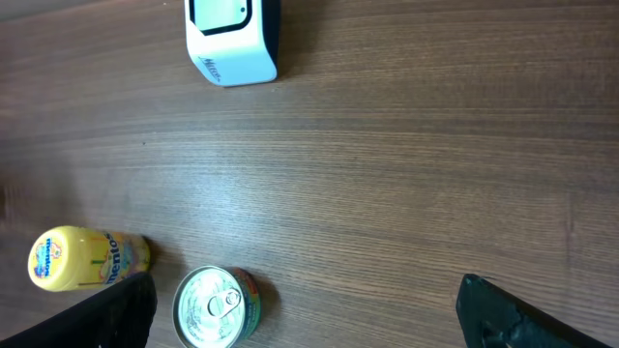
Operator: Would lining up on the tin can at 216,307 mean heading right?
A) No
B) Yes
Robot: A)
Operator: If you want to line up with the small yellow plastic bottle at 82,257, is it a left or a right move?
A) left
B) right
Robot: A)
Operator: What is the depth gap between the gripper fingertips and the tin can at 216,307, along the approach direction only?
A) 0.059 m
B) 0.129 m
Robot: B)
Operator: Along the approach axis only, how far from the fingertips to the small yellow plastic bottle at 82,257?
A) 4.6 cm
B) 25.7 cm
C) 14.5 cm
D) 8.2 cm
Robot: C)
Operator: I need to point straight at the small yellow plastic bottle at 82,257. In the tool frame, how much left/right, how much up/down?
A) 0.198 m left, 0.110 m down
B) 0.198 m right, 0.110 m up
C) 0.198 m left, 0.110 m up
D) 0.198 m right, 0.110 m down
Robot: A)
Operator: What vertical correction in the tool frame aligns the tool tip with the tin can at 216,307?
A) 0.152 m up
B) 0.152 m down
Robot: B)
